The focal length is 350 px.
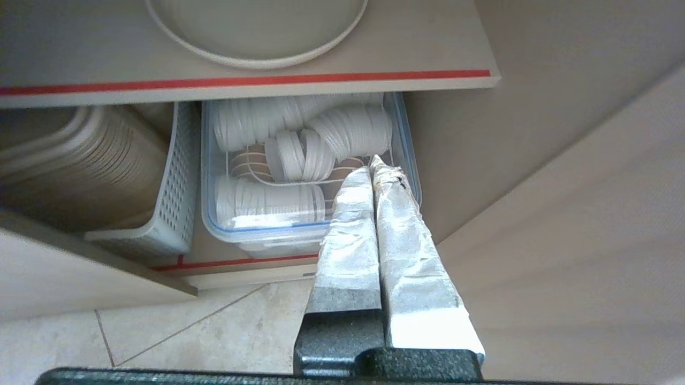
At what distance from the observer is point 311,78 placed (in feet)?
1.014

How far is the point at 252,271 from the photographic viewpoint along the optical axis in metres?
0.624

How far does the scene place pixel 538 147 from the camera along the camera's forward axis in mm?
280

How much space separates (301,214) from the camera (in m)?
0.468

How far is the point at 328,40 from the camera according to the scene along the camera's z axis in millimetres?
315

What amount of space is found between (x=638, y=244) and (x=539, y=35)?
167 millimetres

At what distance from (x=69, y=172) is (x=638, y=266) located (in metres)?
0.538

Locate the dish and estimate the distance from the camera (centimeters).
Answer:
(256, 31), 31.8 centimeters

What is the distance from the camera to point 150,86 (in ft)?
0.955

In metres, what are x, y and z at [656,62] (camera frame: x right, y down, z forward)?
(0.166, -0.070, 0.181)

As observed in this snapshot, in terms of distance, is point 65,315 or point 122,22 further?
point 65,315

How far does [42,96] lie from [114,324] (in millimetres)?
545

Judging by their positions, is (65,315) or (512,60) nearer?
(512,60)

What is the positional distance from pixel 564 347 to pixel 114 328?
0.744 metres

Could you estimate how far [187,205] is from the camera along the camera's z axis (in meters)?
0.602

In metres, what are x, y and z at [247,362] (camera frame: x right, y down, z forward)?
(-0.187, 0.323, 0.658)

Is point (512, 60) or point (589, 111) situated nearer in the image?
point (589, 111)

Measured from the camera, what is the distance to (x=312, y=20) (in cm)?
33.2
